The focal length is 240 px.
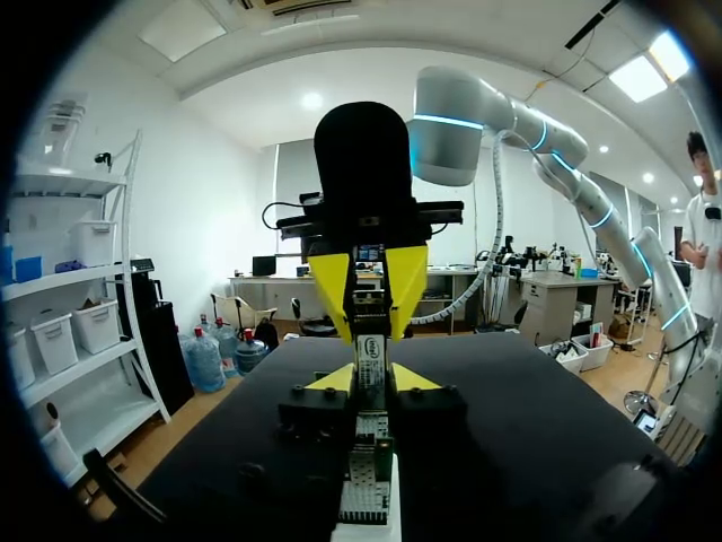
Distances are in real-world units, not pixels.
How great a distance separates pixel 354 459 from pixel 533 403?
35.6 centimetres

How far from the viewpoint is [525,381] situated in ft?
1.184

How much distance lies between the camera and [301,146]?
2.880 metres

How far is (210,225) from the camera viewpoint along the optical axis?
2043 millimetres

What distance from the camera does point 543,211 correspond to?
2.577m

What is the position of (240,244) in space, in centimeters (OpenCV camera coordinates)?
(-166.5, -40.1, 266.2)

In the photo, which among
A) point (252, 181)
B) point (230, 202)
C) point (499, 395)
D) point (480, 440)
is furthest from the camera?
point (252, 181)

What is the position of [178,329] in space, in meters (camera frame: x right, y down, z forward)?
(-1.690, 0.462, 1.524)

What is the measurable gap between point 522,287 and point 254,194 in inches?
134.23

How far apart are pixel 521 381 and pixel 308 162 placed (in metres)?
3.309

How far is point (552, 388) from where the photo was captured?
311 millimetres

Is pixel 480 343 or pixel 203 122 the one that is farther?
pixel 203 122

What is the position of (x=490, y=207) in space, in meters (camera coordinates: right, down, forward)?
(1.562, -0.915, 2.784)

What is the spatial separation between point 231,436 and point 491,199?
334.6 cm

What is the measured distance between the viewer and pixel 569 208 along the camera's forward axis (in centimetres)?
221.9

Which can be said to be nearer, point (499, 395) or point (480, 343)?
point (499, 395)

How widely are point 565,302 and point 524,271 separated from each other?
0.504 meters

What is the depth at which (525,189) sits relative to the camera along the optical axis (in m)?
2.600

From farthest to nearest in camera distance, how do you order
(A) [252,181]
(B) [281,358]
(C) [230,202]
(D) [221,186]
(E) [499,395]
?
(A) [252,181], (C) [230,202], (D) [221,186], (B) [281,358], (E) [499,395]

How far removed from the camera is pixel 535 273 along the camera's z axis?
1.994 meters

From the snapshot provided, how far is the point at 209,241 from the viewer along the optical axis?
2.037 m

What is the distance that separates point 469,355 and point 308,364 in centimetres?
37.6

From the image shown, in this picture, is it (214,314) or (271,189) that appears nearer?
(214,314)
